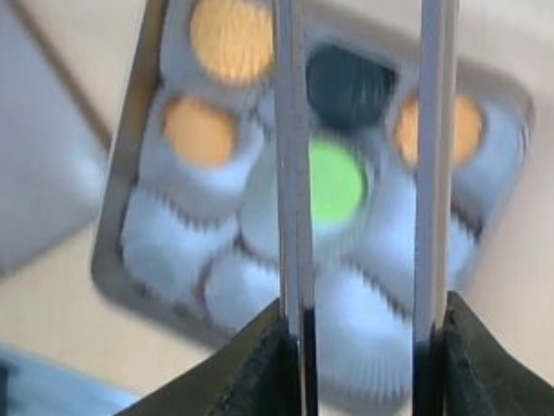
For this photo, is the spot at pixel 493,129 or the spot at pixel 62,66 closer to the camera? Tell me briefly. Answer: It's the spot at pixel 493,129.
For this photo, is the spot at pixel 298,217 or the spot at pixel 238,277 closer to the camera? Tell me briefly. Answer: It's the spot at pixel 298,217.
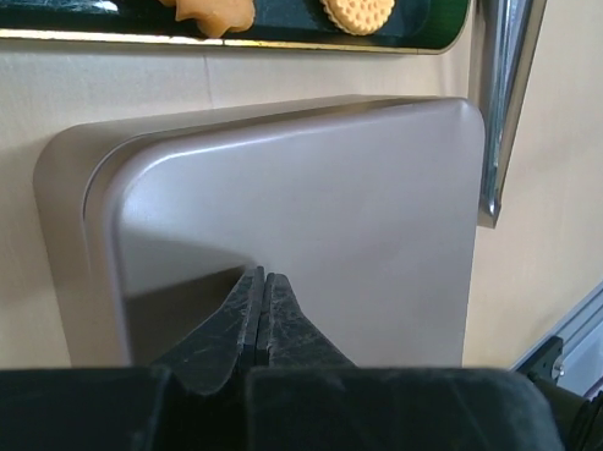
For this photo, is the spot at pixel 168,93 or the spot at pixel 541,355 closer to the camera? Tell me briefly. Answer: It's the spot at pixel 168,93.
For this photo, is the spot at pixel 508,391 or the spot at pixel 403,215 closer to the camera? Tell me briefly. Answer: It's the spot at pixel 508,391.
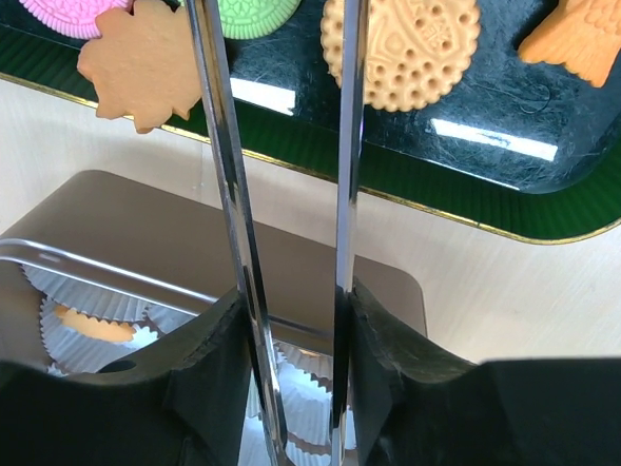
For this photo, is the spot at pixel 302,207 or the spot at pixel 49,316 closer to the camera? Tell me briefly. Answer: It's the spot at pixel 302,207.
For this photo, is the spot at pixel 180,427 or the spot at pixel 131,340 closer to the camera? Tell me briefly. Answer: It's the spot at pixel 180,427.
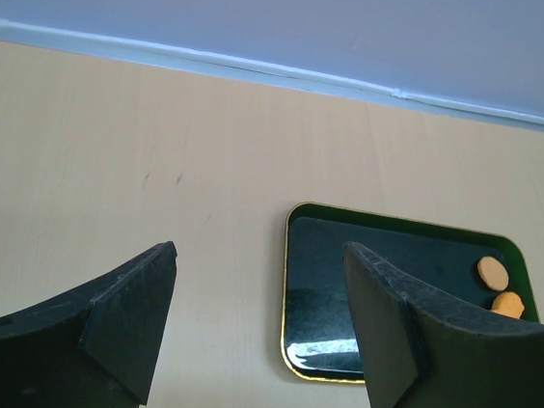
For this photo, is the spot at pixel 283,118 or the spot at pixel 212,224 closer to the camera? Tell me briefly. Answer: It's the spot at pixel 212,224.
